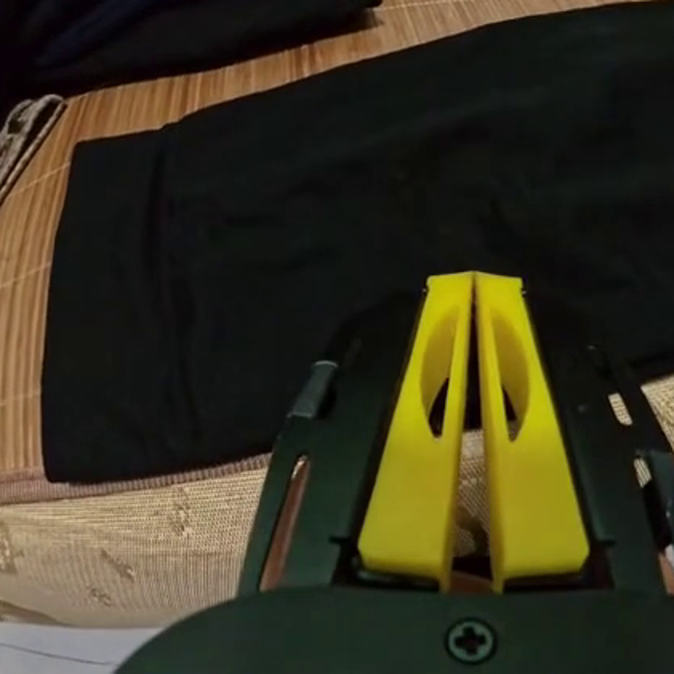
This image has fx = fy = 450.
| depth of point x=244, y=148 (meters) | 0.216 |
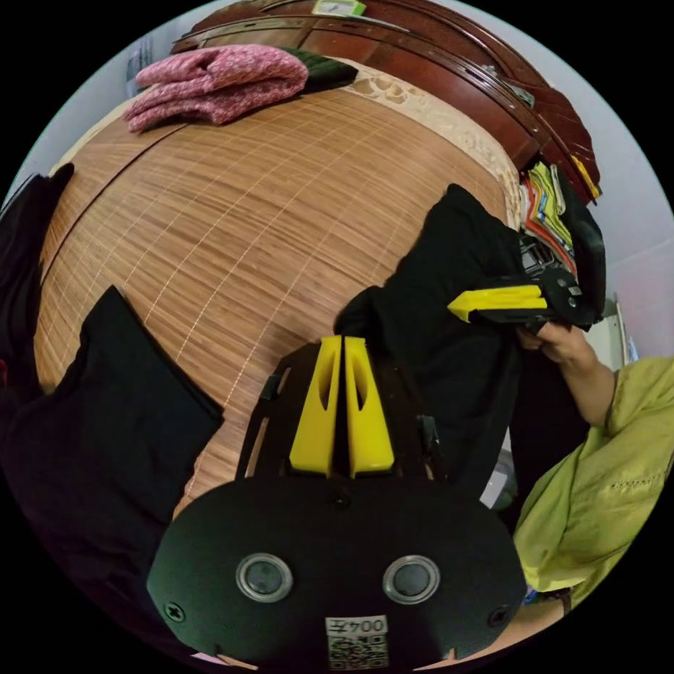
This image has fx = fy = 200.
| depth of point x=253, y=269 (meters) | 0.188 |
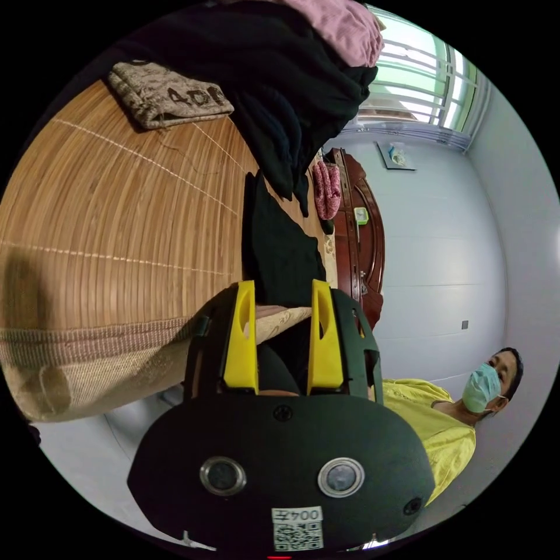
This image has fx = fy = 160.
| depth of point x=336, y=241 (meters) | 1.545 |
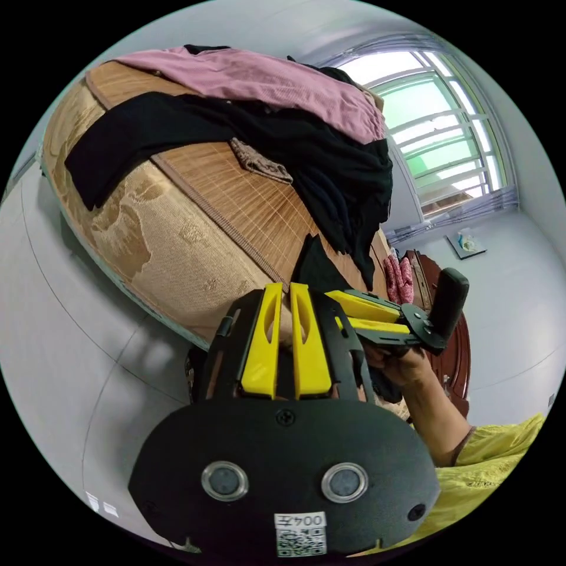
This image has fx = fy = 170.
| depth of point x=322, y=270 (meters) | 0.336 |
